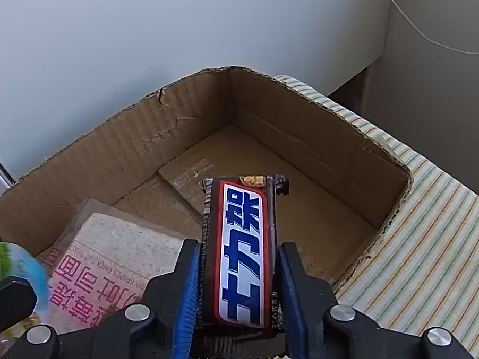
Does the blue-and-white label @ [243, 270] come in narrower than 3 cm?
yes
The cardboard box @ [225, 121] is where the blue-and-white label needs to go. Does it have to move closer to the camera or farther from the camera?
farther
To get the blue-and-white label to the cardboard box @ [225, 121], which way does it have to go in the frame: down or up?
up
